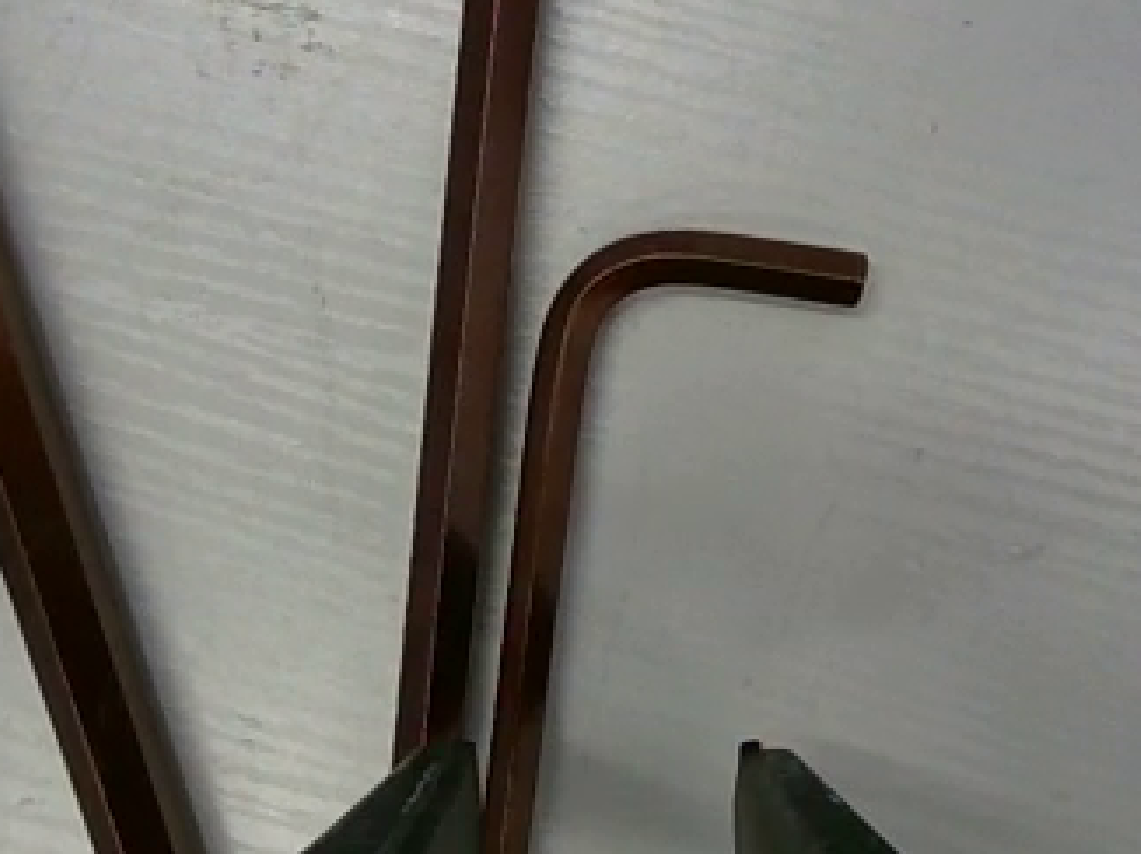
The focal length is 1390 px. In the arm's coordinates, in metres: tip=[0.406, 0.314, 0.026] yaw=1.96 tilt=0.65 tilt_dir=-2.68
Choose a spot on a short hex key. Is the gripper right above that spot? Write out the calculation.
Short hex key: at (512, 659)
Spot straight below the gripper: (610, 724)
Gap right in the picture ≈ -0.011 m
Gap up in the picture ≈ 0.009 m
Picture right, in the arm's axes = (cos(yaw), sin(yaw)) = (cos(1.96), sin(1.96)) = (-0.379, 0.925)
Picture up, in the arm's axes = (-sin(yaw), cos(yaw)) = (-0.925, -0.379)
Move = gap right × picture right + gap up × picture up = -0.011 × (-0.379, 0.925) + 0.009 × (-0.925, -0.379) = (-0.004, -0.014) m
New position = tip + move = (0.406, 0.314) + (-0.004, -0.014) = (0.402, 0.300) m
Distance to move = √((-0.004)² + (-0.014)²) = 0.015 m
Lined up (within 0.02 m)? 0.015 < 0.02, so yes
